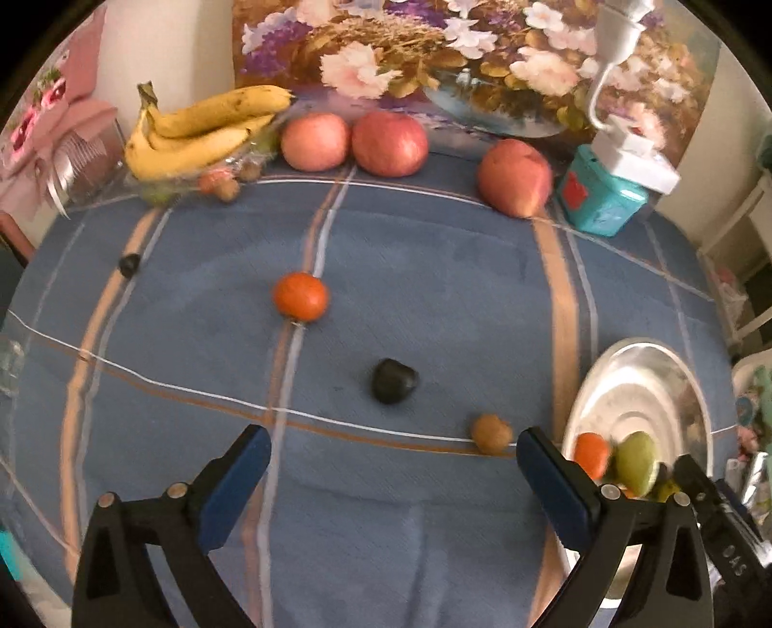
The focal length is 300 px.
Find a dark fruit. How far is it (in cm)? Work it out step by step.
Position in the image: (395, 380)
Edge pixels: (382, 403), (402, 364)
Apparent size = sqrt((402 - 382)^2 + (403 - 364)^2) = 44 px
Real size: about 2.8 cm
Distance from the camera = focal length * real size / apparent size = 300 * 2.8 / 44 = 19.1 cm
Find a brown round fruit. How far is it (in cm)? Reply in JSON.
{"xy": [491, 435], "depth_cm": 16.9}
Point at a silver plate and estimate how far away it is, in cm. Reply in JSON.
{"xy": [639, 387], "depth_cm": 20.6}
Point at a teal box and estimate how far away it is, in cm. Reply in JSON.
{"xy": [599, 201], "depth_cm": 23.4}
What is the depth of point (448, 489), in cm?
17.1
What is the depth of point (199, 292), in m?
0.21
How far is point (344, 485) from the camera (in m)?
0.17
